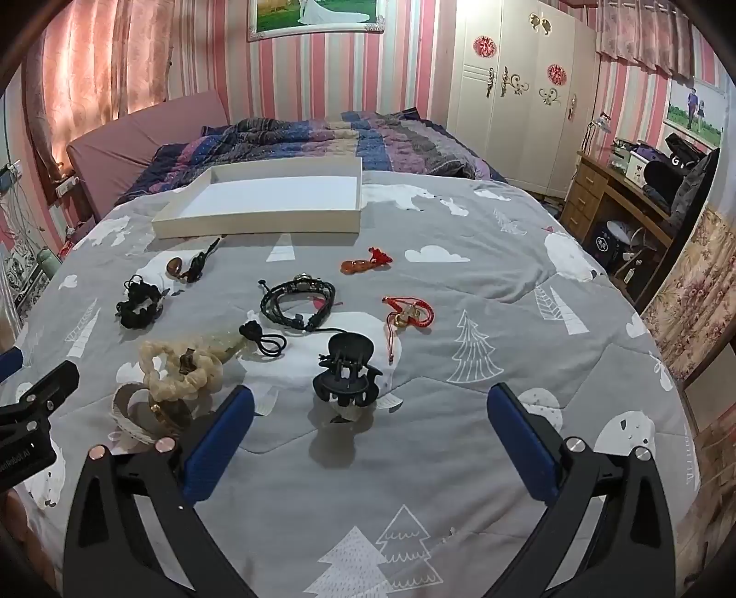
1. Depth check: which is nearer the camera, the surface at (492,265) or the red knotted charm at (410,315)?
The red knotted charm at (410,315)
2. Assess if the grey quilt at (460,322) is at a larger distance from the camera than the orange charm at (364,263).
No
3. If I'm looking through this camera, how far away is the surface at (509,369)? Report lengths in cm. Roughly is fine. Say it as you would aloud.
Twenty-three centimetres
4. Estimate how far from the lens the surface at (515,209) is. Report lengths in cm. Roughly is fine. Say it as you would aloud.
Forty-six centimetres
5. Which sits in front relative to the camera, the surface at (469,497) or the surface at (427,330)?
The surface at (469,497)
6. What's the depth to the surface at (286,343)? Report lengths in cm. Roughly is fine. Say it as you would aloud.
Twenty-three centimetres
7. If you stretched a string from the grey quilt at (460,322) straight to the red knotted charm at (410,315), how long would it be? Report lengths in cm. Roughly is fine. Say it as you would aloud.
Five centimetres
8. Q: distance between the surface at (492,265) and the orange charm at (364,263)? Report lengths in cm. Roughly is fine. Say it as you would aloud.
Sixteen centimetres
